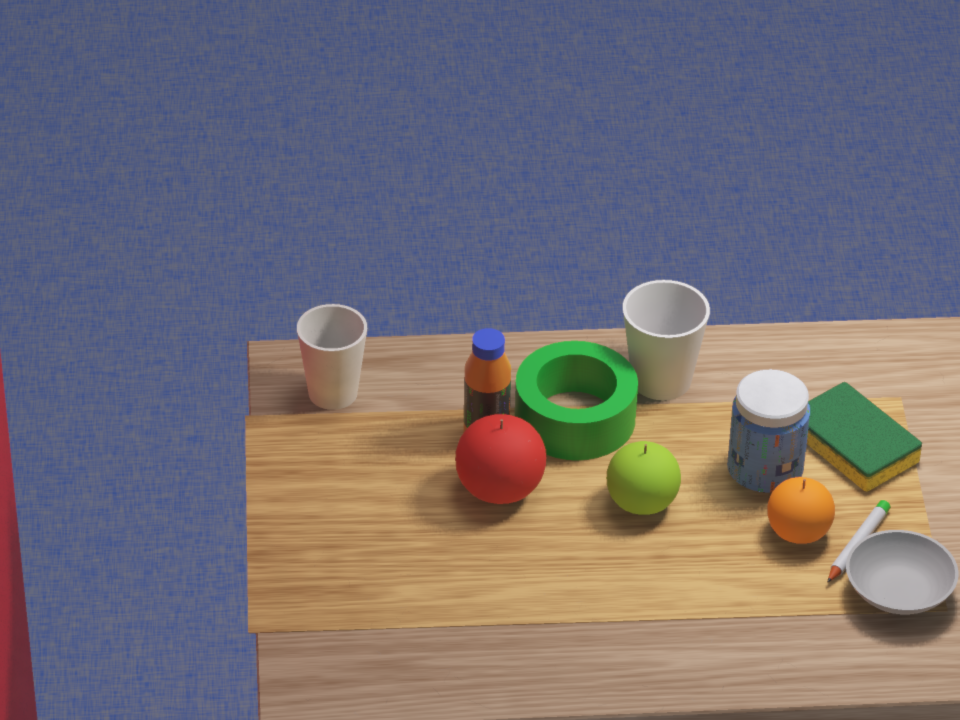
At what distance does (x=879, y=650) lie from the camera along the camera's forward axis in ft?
10.253

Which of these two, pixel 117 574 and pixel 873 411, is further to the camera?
pixel 117 574

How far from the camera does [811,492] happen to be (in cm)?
319.1

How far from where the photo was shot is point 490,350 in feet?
10.621

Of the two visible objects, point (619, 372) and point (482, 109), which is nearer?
point (619, 372)

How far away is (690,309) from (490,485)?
0.291 metres

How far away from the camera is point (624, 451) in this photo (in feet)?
10.576

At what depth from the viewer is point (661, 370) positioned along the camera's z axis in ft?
10.927

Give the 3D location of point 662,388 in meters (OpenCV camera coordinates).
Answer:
(0.174, 0.027, 3.351)

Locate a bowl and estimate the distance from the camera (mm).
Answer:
(901,571), 3191 mm

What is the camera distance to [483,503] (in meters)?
3.254

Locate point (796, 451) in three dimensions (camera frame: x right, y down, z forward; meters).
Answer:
(0.291, 0.084, 3.240)

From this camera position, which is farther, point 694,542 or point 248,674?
point 248,674

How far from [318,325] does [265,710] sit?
438 millimetres

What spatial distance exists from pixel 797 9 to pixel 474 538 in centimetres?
205.3

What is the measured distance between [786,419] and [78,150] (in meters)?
1.859

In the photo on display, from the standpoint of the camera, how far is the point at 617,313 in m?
4.601

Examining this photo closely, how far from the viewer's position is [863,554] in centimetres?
318.7
